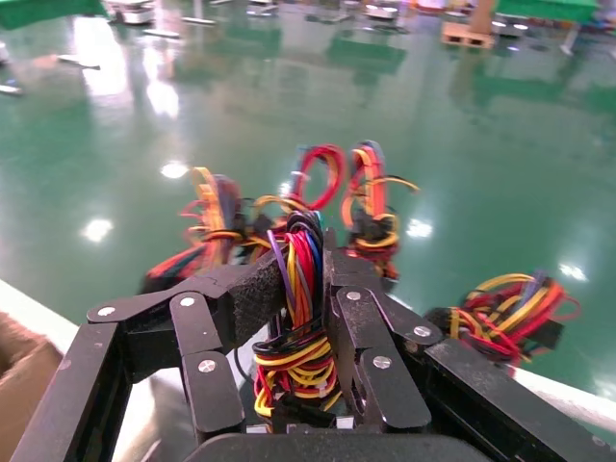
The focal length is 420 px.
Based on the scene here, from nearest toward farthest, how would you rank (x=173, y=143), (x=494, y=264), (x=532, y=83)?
(x=494, y=264) → (x=173, y=143) → (x=532, y=83)

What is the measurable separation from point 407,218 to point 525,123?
1.709 m

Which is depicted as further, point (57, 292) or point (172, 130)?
point (172, 130)

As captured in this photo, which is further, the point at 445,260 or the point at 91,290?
the point at 445,260

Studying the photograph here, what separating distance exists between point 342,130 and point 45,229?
1.994m

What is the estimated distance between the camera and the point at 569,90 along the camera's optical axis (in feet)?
12.849

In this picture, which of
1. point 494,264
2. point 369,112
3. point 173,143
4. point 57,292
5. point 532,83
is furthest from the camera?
point 532,83

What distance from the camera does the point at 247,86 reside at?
357.1 cm

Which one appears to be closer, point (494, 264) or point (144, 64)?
point (494, 264)

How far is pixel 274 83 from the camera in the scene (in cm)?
366.1

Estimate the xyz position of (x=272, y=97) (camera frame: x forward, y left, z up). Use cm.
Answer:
(340.9, 28.9, 108.2)

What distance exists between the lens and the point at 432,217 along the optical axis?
2.310 metres

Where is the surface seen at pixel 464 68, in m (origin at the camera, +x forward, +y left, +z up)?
(4.243, -1.536, 1.600)

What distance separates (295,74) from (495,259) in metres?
2.590

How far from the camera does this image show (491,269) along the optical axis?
201.9 cm

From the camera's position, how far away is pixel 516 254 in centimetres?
211.3

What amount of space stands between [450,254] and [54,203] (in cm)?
202.9

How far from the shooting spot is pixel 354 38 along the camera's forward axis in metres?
4.831

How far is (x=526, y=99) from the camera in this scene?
3.701 m

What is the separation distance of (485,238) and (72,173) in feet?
7.501

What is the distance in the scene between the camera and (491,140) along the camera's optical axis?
3055mm

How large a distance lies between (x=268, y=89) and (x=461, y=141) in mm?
1600

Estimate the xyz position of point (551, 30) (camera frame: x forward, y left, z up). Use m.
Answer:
(5.374, -3.008, 2.483)
